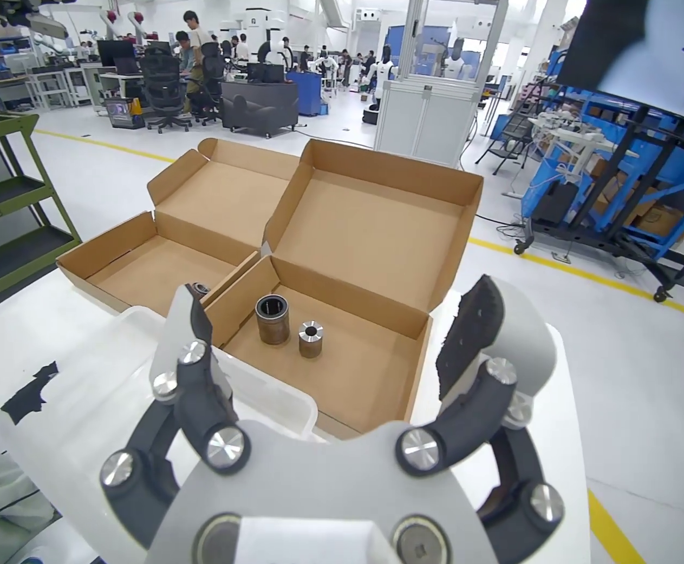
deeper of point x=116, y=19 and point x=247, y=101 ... point x=116, y=19
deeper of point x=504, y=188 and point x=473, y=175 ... point x=504, y=188
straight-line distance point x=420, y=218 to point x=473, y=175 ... 10.6cm
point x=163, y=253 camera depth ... 56.2cm
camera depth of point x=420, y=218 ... 45.5cm
